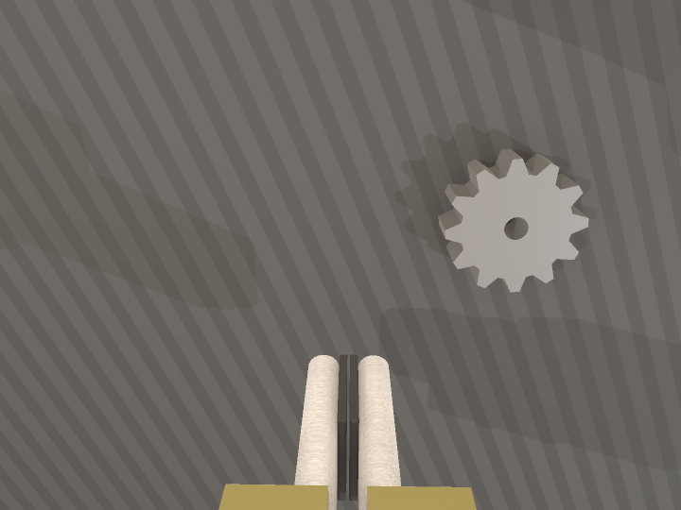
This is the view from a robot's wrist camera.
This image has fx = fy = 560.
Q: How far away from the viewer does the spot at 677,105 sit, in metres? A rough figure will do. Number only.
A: 0.15
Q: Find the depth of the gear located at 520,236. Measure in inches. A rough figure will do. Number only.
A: 6
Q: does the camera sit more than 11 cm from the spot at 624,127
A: Yes
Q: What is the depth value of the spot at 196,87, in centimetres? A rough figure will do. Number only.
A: 15
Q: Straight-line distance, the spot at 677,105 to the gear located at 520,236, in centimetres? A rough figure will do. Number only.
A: 6
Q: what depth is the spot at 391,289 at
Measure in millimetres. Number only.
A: 177
